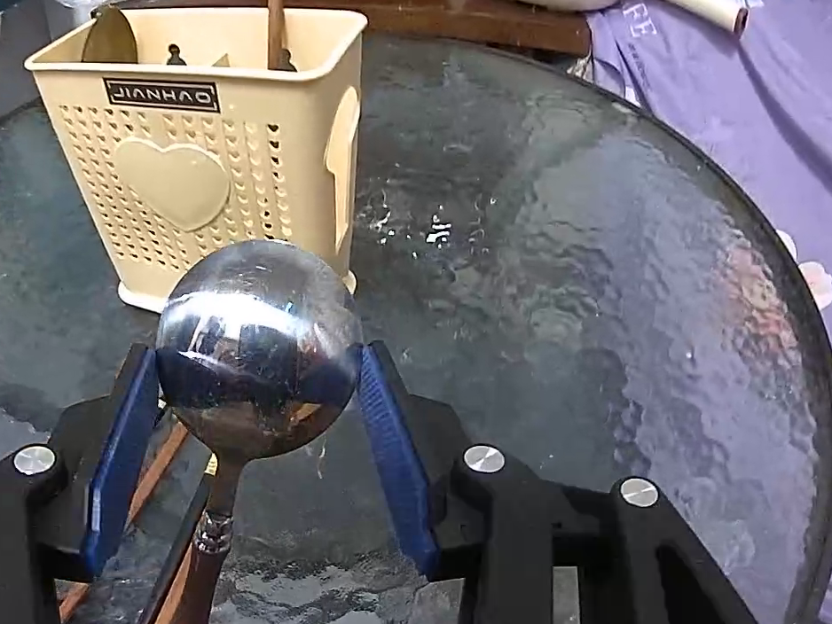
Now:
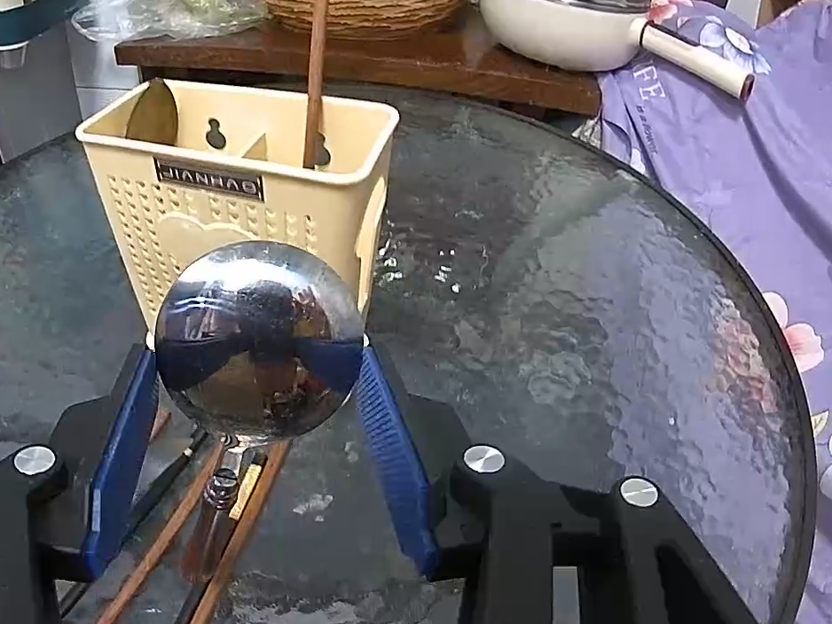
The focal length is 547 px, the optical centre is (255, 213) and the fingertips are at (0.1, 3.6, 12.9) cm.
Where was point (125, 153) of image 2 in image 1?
[74, 77]
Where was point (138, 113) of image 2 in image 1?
[93, 44]
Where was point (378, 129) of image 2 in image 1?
[343, 33]
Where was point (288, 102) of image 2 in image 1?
[249, 18]
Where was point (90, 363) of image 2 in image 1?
[60, 318]
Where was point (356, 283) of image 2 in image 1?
[330, 201]
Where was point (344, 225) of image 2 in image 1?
[310, 131]
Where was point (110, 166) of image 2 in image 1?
[61, 94]
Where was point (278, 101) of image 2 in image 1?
[239, 18]
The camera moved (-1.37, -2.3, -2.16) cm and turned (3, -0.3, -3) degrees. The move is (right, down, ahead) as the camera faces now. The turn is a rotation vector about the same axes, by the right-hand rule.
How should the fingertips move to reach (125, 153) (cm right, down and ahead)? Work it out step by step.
In image 1: (74, 77)
Lens distortion: too large to triangulate
Depth by eye ≈ 24.7 cm
Right of the camera ≈ -6.0 cm
Down from the camera ≈ -2.8 cm
From the fingertips = (right, down, depth) - fingertips = (-6.0, -2.8, 24.7) - (0.1, 3.6, 12.9) = (-6.1, -6.4, 11.8) cm
Between the fingers? no
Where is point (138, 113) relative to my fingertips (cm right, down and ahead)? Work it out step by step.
In image 1: (93, 44)
Lens distortion: too large to triangulate
Depth by eye ≈ 29.2 cm
Right of the camera ≈ -6.4 cm
Down from the camera ≈ -5.5 cm
From the fingertips = (right, down, depth) - fingertips = (-6.4, -5.5, 29.2) - (0.1, 3.6, 12.9) = (-6.5, -9.1, 16.3) cm
Between the fingers? no
